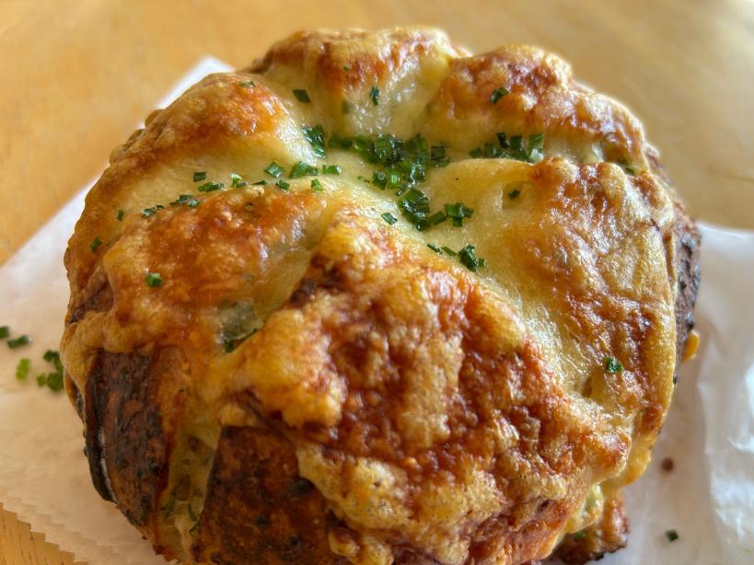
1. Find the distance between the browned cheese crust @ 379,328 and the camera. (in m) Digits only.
0.203
